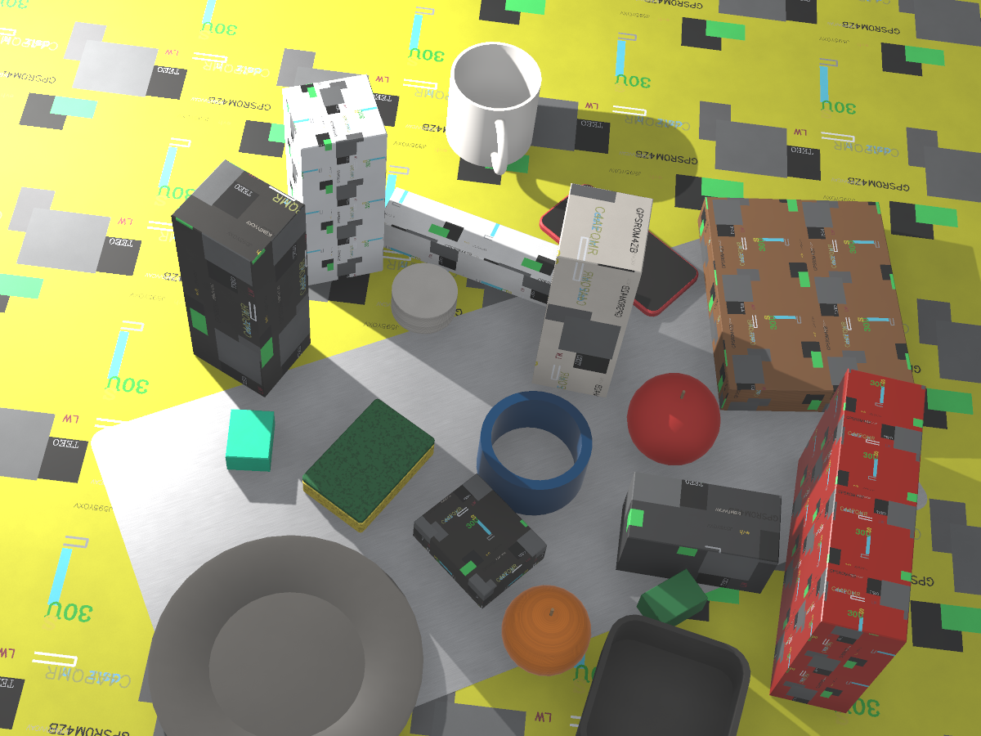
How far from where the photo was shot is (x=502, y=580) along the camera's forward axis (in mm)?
1224

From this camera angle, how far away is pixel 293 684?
1191mm

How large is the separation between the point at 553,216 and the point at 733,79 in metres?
0.270

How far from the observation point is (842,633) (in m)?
1.096

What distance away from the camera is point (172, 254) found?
1396mm

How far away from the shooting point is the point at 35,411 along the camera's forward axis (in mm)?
1301

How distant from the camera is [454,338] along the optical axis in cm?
137.3

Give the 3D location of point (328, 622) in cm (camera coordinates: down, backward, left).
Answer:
(20.3, -121.9, 12.9)

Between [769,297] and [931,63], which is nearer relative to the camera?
[769,297]

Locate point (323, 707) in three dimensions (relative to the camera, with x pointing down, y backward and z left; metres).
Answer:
(0.263, -1.183, 0.129)

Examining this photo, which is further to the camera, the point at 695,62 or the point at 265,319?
the point at 695,62

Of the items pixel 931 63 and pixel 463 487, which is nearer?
pixel 463 487

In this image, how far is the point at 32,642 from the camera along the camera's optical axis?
3.925 ft

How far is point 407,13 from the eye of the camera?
1.574 metres

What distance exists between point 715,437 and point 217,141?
0.559m

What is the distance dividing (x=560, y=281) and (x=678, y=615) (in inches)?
11.13

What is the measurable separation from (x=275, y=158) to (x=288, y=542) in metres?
0.409
